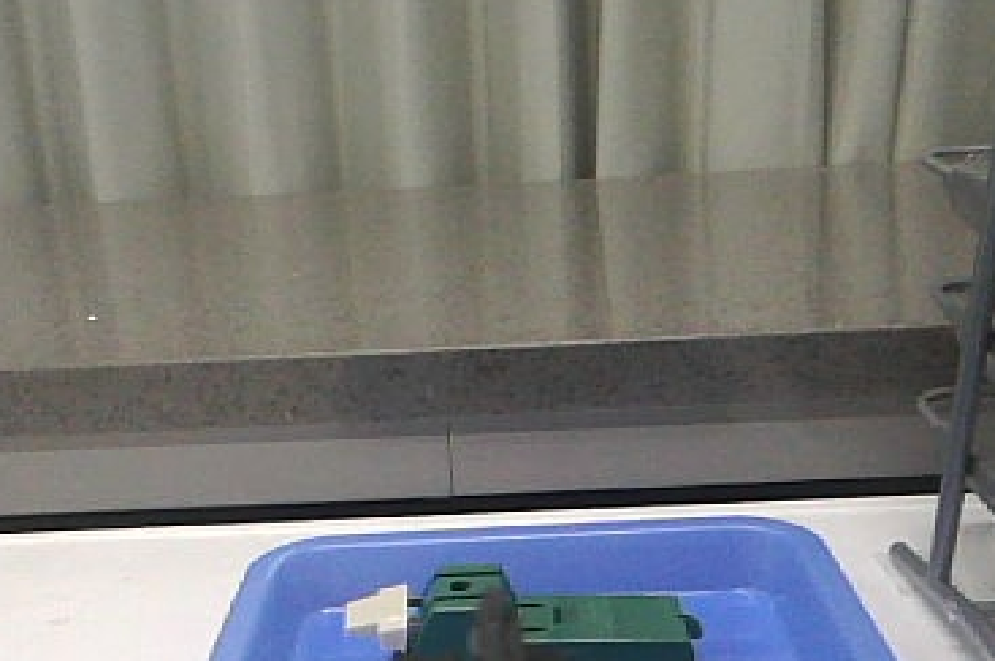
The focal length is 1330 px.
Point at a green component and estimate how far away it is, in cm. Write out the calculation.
Location: (624, 643)
Opposite edges: (419, 614), (692, 659)
Size in the image = sqrt((692 - 419)^2 + (659 - 614)^2) = 277 px
Physical size ≈ 10.8 cm
Distance = focal length * physical size / size in the image = 1330 * 10.8 / 277 = 51.9 cm
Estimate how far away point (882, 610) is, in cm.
60.1
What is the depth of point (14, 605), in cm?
65.8
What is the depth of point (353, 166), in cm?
127.6
